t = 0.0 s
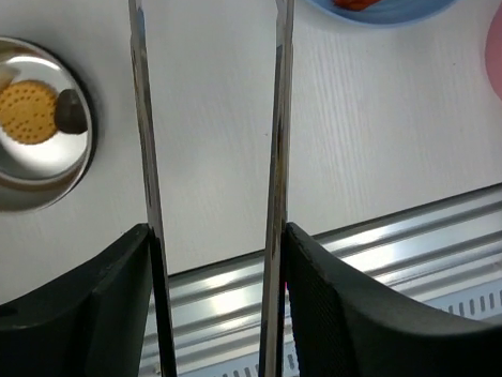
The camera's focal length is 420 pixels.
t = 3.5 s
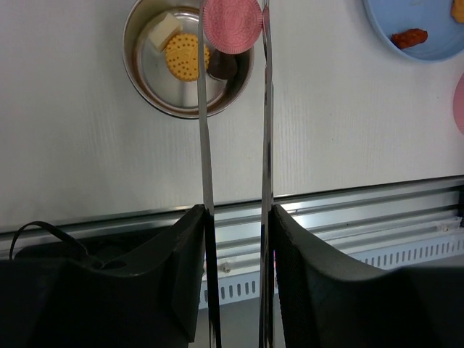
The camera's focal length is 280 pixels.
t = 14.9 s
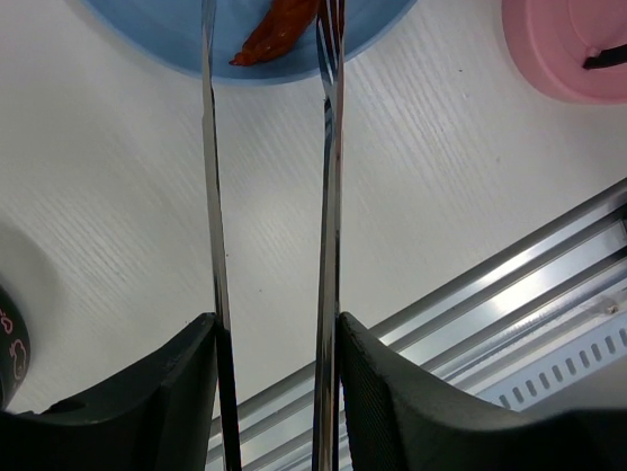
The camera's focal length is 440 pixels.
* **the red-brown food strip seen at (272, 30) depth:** 8.2 inches.
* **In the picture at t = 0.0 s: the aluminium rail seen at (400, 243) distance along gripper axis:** 4.9 inches.
